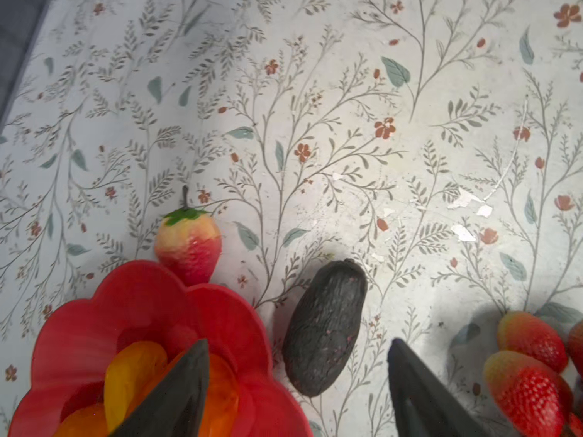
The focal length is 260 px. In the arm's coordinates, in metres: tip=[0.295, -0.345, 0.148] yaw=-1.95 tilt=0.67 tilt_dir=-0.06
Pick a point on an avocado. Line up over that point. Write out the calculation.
Avocado: pixel (326, 318)
Where the gripper would land: (325, 306)
Offset right in the picture ≈ 0.000 m
Offset up in the picture ≈ -0.008 m
Picture right, in the arm's axes = (cos(yaw), sin(yaw)) = (cos(-1.95), sin(-1.95)) = (-0.370, -0.929)
Picture up, in the arm's axes = (-sin(yaw), cos(yaw)) = (0.929, -0.370)
Move = offset right × picture right + offset up × picture up = 0.000 × (-0.370, -0.929) + (-0.008) × (0.929, -0.370) = (-0.007, 0.003) m
Target = tip + move = (0.295, -0.345) + (-0.007, 0.003) = (0.288, -0.342) m
Distance to move = √((-0.007)² + 0.003²) = 0.008 m
Lined up to begin with (within 0.02 m)? 0.008 < 0.02, so yes
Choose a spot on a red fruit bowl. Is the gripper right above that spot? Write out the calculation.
Red fruit bowl: pixel (143, 305)
Where the gripper would land: (325, 306)
Offset right in the picture ≈ -0.164 m
Offset up in the picture ≈ -0.008 m
Picture right, in the arm's axes = (cos(yaw), sin(yaw)) = (cos(-1.95), sin(-1.95)) = (-0.370, -0.929)
Picture up, in the arm's axes = (-sin(yaw), cos(yaw)) = (0.929, -0.370)
Move = offset right × picture right + offset up × picture up = -0.164 × (-0.370, -0.929) + (-0.008) × (0.929, -0.370) = (0.053, 0.155) m
Target = tip + move = (0.295, -0.345) + (0.053, 0.155) = (0.348, -0.190) m
Distance to move = √(0.053² + 0.155²) = 0.164 m
Lined up (within 0.02 m)? 0.164 ≥ 0.02, so no
